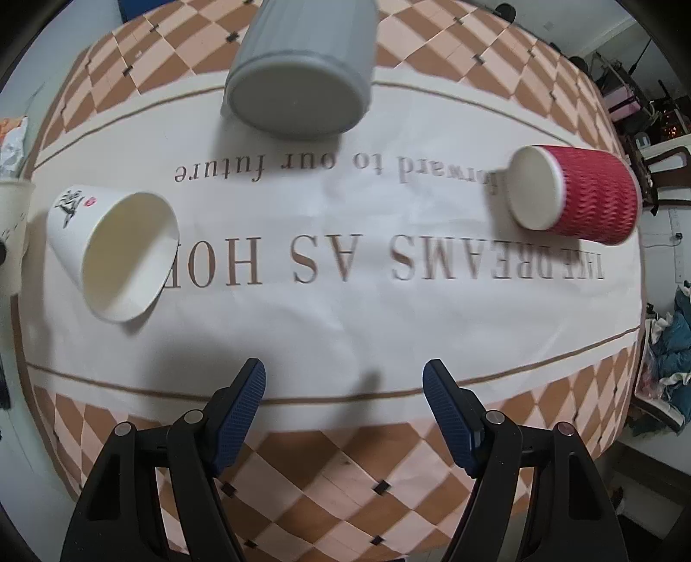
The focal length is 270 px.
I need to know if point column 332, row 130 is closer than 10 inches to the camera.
Yes

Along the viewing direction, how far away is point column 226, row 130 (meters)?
0.145 meters or so.

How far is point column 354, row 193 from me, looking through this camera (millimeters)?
Close to 157 millimeters.

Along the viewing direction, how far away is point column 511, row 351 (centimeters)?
It's about 17.6 centimeters away.

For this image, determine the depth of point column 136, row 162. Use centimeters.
I'd say 13.7 centimeters.

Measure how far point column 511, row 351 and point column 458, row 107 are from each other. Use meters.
About 0.203 meters apart.

